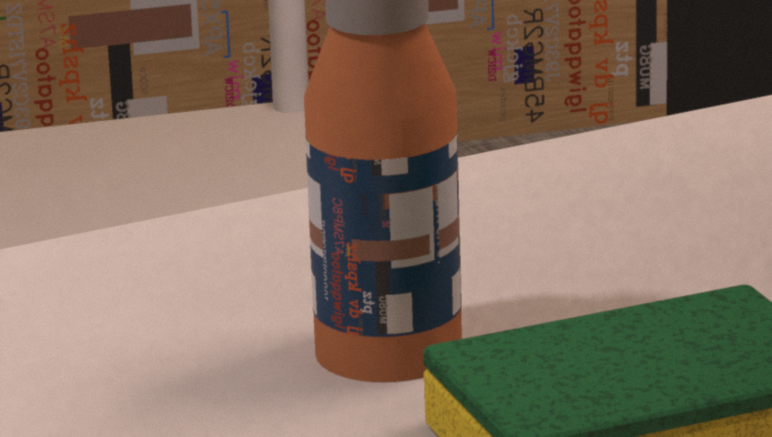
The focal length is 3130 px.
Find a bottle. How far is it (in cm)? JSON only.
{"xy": [381, 192], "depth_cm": 90.9}
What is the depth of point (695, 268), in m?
1.005
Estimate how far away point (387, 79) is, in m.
0.901
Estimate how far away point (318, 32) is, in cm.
354.0
